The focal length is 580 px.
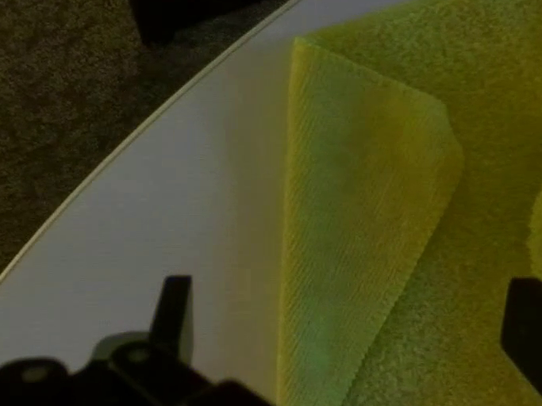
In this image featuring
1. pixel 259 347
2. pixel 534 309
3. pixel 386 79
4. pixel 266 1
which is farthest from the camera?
pixel 266 1

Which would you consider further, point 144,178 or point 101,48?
point 101,48

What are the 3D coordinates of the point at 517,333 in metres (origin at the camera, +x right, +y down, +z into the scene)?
(0.065, 0.034, 0.156)

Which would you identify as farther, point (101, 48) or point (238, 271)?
point (101, 48)

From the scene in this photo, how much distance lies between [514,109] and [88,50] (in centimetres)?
85.0

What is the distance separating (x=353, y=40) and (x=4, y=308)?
7.41 inches

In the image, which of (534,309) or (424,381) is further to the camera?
(424,381)

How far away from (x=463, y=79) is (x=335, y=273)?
9.2cm

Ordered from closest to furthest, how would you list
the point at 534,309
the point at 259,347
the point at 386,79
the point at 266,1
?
the point at 534,309 < the point at 386,79 < the point at 259,347 < the point at 266,1

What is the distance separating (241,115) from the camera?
239 mm

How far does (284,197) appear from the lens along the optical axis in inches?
9.53

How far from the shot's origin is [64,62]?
95.6 cm

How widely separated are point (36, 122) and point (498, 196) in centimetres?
88.8

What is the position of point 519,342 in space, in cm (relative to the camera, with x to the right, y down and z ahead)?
(6.5, 3.6, 15.5)

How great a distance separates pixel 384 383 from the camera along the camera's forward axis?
250mm

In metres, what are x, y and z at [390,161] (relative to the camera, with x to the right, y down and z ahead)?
(0.047, -0.016, 0.233)

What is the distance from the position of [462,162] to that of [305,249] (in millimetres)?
71

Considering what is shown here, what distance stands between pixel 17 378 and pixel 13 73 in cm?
97.6

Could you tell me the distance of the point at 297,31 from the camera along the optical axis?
235 millimetres

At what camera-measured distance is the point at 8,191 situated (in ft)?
3.215

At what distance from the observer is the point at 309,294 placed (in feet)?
0.803

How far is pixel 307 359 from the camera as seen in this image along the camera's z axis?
24.9 cm

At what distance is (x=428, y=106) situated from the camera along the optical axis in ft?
0.746
